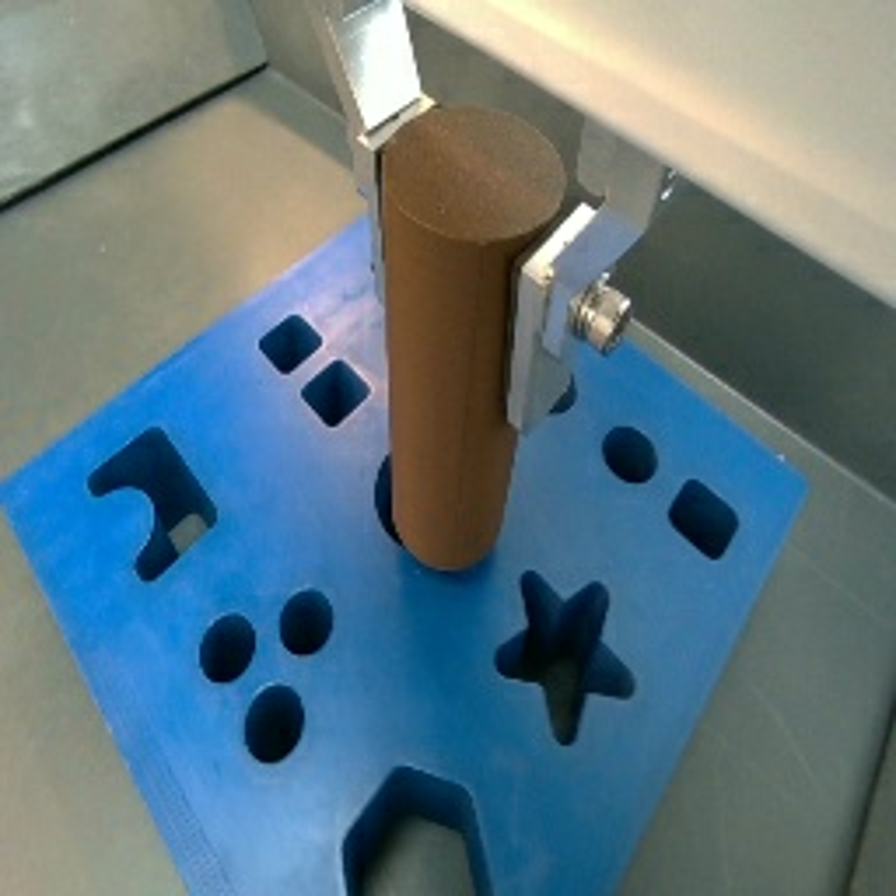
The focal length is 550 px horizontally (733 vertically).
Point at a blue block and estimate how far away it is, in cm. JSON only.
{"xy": [278, 684], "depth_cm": 17.4}
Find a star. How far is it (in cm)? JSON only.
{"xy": [565, 652], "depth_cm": 22.5}
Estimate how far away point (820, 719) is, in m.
0.222
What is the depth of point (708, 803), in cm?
20.7
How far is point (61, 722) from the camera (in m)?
0.216
